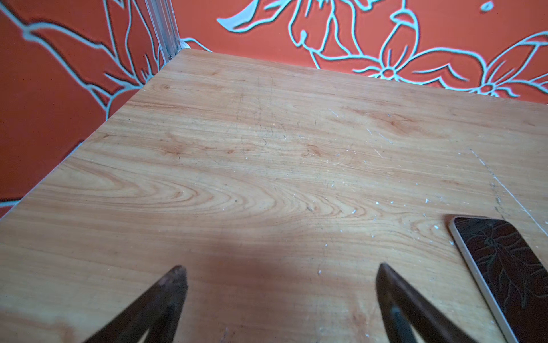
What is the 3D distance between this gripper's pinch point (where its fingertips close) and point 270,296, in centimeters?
8.1

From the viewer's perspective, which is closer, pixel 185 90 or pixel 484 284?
pixel 484 284

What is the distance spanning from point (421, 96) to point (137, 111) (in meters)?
0.512

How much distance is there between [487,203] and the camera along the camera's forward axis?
239 millimetres

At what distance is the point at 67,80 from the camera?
0.860 ft

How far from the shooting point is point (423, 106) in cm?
36.8

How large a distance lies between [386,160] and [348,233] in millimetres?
129

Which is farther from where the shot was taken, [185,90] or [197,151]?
[185,90]

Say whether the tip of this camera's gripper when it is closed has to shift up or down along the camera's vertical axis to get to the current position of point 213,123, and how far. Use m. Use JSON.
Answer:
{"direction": "up", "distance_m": 0.109}

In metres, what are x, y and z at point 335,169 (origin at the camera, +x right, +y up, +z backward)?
(0.074, -0.006, -0.249)

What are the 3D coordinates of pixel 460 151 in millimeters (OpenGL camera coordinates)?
(281, 20, -296)

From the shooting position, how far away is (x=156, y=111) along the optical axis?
0.287m

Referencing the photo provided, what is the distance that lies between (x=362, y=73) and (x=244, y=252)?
1.499 feet

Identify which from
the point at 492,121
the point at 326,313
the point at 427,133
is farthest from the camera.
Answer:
the point at 492,121

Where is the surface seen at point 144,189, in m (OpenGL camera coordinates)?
(-0.144, -0.024, -0.206)

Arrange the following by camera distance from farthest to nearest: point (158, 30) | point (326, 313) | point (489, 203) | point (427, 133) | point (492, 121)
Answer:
point (158, 30)
point (492, 121)
point (427, 133)
point (489, 203)
point (326, 313)

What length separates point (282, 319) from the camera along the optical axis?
14.9 cm

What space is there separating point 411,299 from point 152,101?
1.201ft

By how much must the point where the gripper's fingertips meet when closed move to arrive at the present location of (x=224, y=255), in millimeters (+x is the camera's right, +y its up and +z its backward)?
(-48, -25, -79)

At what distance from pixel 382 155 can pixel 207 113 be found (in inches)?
10.42

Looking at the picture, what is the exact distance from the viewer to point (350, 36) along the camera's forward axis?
16.11 inches

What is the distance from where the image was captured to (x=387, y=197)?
0.230m

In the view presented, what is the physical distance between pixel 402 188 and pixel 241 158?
0.205m

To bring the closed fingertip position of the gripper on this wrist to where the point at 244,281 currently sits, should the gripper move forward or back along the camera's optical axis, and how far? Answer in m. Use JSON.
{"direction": "forward", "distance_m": 0.068}

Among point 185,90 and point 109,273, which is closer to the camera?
point 109,273

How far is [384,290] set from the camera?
0.089 m

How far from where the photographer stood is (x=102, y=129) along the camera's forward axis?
0.831ft
